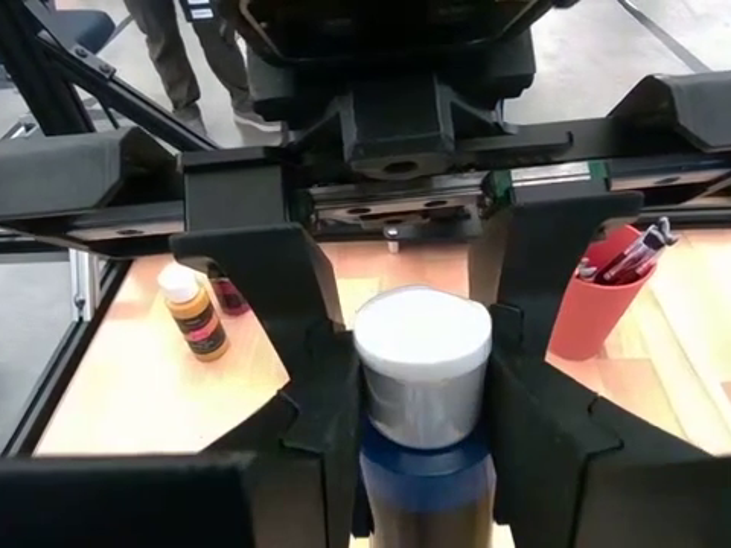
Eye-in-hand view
Q1. The blue bottle located at (418,472) is how far from the camera? (in cm) No need to be exact. Answer in a sentence.
A1. The camera sees the blue bottle located at (418,472) at a depth of 9 centimeters.

Q2. The spot at (101,387) is how far from the camera? (in cm) No need to be exact. Answer in a sentence.
A2. The camera sees the spot at (101,387) at a depth of 45 centimeters.

Q3. The spot at (171,413) is how far from the camera? (in cm) No need to be exact. Answer in a sentence.
A3. The camera sees the spot at (171,413) at a depth of 42 centimeters.

Q4. The spot at (727,116) is how far from the camera? (in cm) No need to be exact. Answer in a sentence.
A4. The camera sees the spot at (727,116) at a depth of 9 centimeters.

Q5. The spot at (178,146) is how far from the camera? (in cm) No need to be exact. Answer in a sentence.
A5. The camera sees the spot at (178,146) at a depth of 48 centimeters.

Q6. The spot at (98,216) is how far from the camera? (in cm) No need to be exact. Answer in a sentence.
A6. The camera sees the spot at (98,216) at a depth of 11 centimeters.

